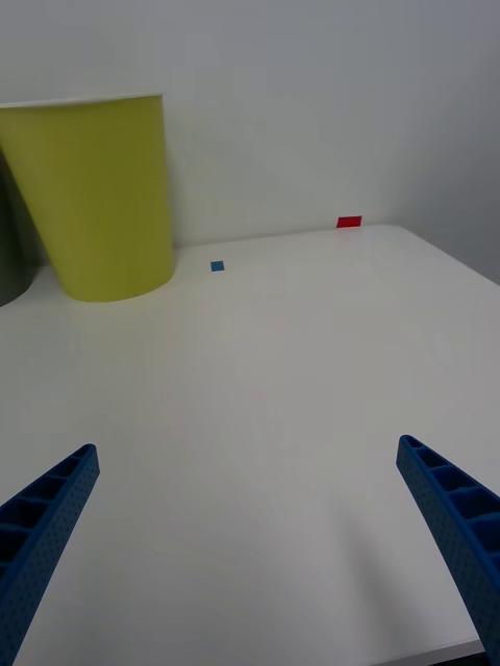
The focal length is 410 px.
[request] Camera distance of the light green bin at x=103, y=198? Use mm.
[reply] 472
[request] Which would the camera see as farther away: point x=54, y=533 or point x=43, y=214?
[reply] point x=43, y=214
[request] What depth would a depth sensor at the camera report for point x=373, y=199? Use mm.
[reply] 686
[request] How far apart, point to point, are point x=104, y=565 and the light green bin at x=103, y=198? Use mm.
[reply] 387
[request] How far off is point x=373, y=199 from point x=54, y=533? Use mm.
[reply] 692
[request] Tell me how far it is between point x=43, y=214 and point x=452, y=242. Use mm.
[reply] 668
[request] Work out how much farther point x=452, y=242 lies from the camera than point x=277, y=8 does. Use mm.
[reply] 192
